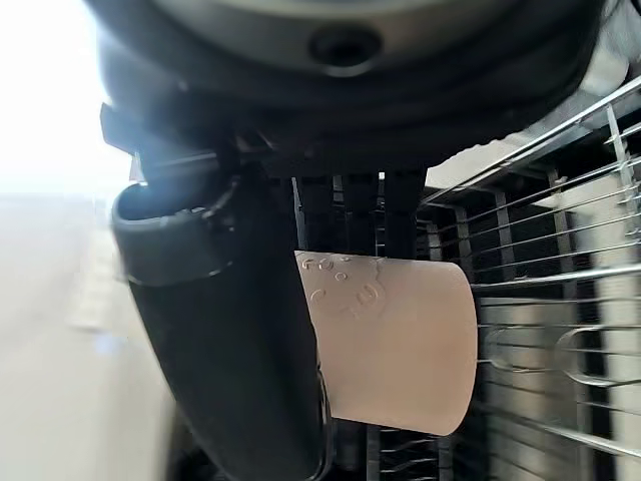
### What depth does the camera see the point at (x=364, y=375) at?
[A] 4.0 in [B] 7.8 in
A

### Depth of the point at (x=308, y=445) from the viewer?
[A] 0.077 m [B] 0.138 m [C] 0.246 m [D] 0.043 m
A

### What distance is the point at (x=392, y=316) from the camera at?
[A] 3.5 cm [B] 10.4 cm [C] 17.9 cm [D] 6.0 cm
B

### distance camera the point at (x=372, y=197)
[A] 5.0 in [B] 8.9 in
A

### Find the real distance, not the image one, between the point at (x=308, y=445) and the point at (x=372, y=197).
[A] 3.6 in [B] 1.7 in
A

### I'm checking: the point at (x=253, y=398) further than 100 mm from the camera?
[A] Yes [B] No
B

